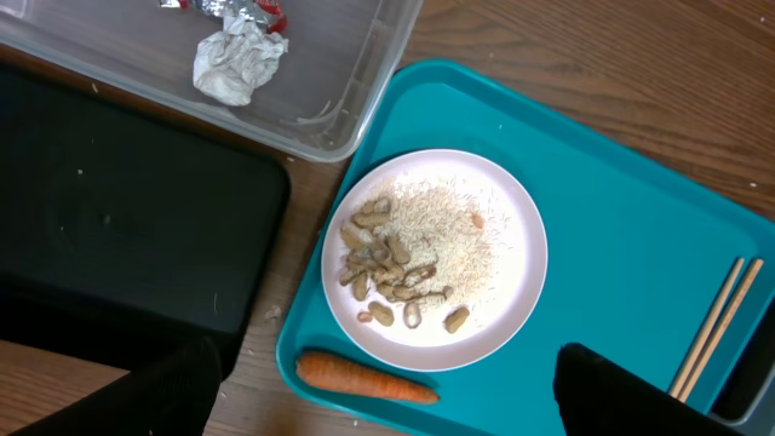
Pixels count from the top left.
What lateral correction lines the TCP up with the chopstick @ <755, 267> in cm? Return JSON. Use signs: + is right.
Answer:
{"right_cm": 34.9}
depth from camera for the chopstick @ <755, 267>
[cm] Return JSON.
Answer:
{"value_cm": 37.0}
